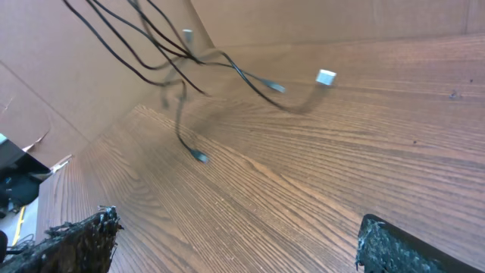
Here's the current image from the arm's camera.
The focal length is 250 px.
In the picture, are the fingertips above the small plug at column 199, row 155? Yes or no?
no
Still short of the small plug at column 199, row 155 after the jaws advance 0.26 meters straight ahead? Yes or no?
yes
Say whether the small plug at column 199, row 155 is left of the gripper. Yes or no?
yes
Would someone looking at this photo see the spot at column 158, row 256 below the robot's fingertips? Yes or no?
yes
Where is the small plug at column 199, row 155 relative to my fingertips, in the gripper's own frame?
left 0.086 meters; down 0.177 meters; forward 0.371 meters
